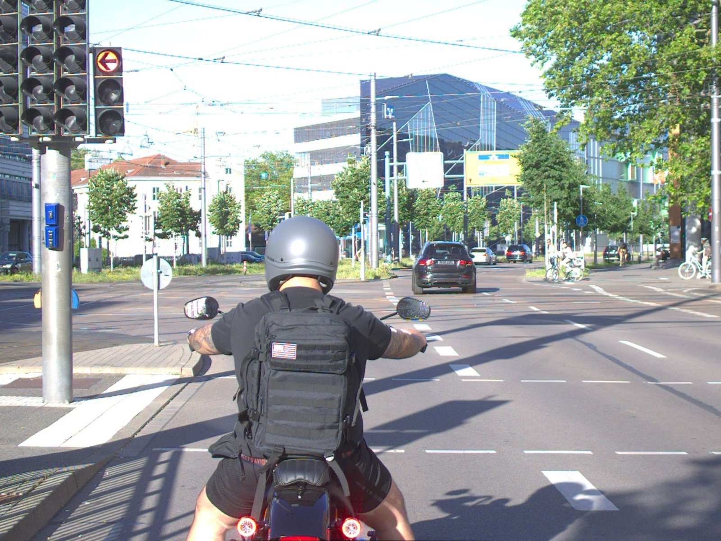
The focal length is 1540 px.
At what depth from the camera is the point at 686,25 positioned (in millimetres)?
61649

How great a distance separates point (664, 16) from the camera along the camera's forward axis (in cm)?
6147

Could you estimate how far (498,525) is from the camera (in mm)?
8408

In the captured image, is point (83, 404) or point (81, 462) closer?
point (81, 462)

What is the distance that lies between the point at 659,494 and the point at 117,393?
7.24m

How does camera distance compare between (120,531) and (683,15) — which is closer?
(120,531)

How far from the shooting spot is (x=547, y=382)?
17.2m

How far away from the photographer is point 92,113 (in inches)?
538

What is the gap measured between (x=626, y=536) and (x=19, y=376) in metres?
10.2

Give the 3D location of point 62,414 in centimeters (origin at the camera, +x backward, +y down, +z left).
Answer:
(-1325, 122, 256)

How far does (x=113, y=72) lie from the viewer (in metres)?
13.7

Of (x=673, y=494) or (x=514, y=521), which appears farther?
(x=673, y=494)

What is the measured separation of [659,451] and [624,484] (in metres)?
1.76

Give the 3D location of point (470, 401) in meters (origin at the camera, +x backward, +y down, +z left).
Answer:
(-15.21, 1.28, -1.08)

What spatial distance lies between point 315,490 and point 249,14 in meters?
23.1

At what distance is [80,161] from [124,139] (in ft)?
1.69

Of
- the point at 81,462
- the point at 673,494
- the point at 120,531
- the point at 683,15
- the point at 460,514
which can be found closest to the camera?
the point at 120,531

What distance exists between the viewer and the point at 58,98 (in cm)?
1376

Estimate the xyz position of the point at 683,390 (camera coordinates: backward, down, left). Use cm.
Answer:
(-1659, 127, -347)

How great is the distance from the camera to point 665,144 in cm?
6748

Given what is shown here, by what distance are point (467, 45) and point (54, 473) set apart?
22.8 m

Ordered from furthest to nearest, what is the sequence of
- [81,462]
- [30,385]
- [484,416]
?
[30,385]
[484,416]
[81,462]

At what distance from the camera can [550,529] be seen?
834 cm
